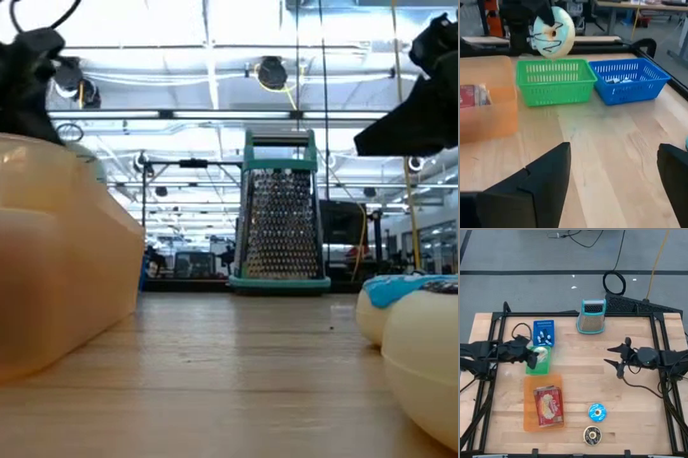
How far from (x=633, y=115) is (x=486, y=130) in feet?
0.860

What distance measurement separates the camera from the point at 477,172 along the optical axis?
0.943 ft

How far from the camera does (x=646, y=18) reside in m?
3.699

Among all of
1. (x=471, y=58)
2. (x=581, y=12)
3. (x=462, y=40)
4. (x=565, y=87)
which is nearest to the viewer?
(x=565, y=87)

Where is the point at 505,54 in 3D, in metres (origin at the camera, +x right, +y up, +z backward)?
(-0.193, 0.169, -0.604)

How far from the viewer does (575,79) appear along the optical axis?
0.492 metres

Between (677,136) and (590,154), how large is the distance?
0.166 meters

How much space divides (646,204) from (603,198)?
5.4 centimetres

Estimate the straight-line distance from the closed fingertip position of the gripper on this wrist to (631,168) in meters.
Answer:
0.206

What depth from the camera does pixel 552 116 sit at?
392 millimetres

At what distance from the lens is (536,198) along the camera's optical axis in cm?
6.2

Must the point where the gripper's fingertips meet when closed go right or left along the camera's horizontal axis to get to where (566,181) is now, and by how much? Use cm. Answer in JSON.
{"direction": "left", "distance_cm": 2.4}

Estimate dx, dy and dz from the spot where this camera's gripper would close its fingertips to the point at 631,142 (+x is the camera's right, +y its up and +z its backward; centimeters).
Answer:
(7.7, -3.0, -22.9)

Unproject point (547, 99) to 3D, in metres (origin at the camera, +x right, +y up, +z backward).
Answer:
(-0.051, 0.028, -0.407)

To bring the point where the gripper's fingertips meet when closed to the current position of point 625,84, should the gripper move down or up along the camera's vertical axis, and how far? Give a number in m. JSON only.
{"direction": "up", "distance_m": 0.076}

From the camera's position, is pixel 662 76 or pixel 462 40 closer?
pixel 662 76

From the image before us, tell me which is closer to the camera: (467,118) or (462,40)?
(467,118)

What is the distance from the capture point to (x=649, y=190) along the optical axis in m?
0.264

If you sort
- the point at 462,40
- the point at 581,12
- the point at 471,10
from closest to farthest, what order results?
1. the point at 462,40
2. the point at 581,12
3. the point at 471,10

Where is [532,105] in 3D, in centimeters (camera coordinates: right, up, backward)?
(-8.1, 1.7, -41.0)

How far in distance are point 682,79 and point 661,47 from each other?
1092 mm

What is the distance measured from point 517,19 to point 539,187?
1.926 ft

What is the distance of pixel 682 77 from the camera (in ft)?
7.741

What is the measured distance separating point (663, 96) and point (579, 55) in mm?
297

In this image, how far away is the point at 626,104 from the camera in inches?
17.01

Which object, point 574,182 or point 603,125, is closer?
point 574,182

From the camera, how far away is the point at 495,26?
244.0 cm
